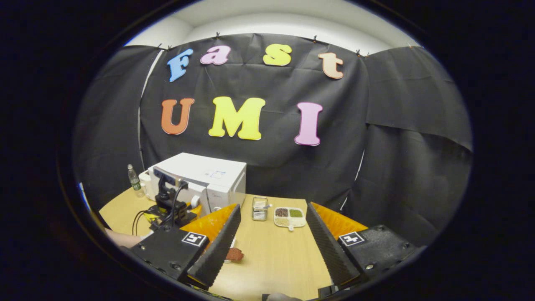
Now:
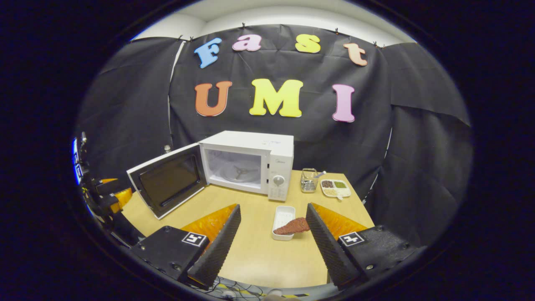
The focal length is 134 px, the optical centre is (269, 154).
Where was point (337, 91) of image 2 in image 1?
[302, 111]
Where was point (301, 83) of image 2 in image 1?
[263, 102]
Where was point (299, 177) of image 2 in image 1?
[252, 204]
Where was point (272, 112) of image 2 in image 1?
[231, 134]
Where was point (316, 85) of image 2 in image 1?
[280, 103]
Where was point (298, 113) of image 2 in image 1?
[257, 136]
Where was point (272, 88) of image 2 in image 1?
[233, 107]
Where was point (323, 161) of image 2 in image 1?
[284, 186]
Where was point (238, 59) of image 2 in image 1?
[204, 74]
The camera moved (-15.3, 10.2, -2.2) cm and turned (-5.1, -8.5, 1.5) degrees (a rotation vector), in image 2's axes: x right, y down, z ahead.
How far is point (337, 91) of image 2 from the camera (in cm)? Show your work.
In image 1: (302, 111)
Lens distortion: too large to triangulate
Depth ~ 74.8 cm
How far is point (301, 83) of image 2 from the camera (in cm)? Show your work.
In image 1: (263, 102)
Lens distortion: too large to triangulate
Depth ~ 79.2 cm
